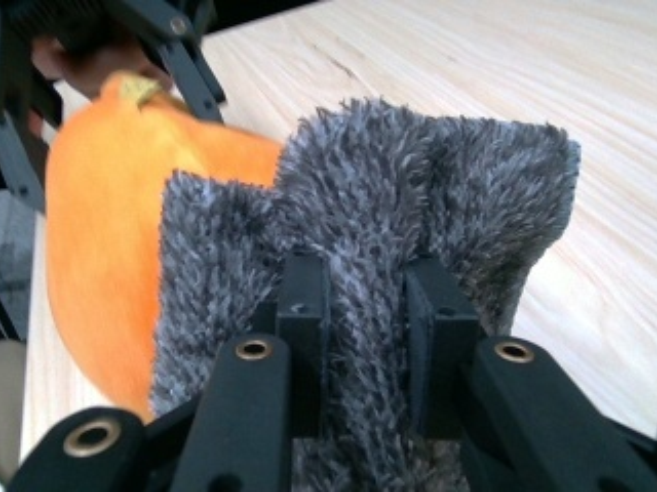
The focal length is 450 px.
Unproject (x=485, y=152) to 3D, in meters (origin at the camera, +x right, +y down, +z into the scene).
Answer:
(0.032, -0.019, 0.091)

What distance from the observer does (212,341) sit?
8.8 cm

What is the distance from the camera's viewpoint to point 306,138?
0.08 m

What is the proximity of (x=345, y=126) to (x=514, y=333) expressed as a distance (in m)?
0.15

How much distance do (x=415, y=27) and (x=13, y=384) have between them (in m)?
0.45

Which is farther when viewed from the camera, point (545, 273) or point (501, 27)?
point (501, 27)

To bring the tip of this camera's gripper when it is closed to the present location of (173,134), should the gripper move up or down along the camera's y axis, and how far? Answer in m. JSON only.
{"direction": "up", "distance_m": 0.041}

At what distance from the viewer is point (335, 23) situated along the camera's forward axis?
1.543 feet

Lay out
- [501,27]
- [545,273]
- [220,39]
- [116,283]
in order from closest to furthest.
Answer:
[116,283] < [545,273] < [501,27] < [220,39]

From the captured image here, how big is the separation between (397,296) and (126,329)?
0.281 ft

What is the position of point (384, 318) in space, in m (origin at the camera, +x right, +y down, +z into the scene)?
(0.010, 0.013, 0.082)

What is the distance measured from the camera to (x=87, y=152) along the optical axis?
5.13 inches

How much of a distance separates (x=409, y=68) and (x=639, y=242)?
23.2cm

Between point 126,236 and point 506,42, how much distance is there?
1.261 ft

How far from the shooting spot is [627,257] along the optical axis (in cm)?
21.5

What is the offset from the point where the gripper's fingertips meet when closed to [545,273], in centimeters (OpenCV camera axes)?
(9.7, 0.5, 10.1)

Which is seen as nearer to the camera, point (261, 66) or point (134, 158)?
point (134, 158)

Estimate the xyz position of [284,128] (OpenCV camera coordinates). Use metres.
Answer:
(-0.034, -0.089, 0.336)

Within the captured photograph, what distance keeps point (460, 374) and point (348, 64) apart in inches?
14.72

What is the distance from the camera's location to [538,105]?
316mm

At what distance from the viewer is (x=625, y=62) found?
1.124 feet

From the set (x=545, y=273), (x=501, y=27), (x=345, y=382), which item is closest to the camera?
(x=345, y=382)

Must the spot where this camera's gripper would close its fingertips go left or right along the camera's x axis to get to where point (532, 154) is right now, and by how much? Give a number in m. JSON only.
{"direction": "right", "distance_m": 0.037}

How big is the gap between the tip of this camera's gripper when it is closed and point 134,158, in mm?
71

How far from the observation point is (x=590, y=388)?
0.17 metres

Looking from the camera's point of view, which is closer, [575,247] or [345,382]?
[345,382]

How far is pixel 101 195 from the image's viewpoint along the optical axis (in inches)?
4.99
